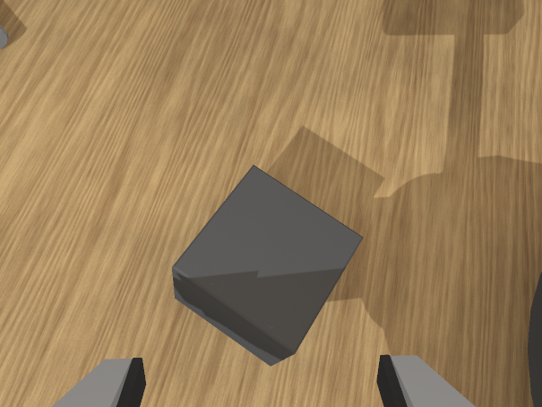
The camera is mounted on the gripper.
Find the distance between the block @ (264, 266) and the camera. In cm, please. About 15.1 centimeters
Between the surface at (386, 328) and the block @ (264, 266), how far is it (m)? About 0.077 meters
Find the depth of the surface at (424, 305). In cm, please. About 20.5 centimeters
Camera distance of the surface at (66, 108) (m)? About 0.215 meters
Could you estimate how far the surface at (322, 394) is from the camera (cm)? About 18.3 centimeters
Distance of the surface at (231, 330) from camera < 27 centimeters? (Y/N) Y
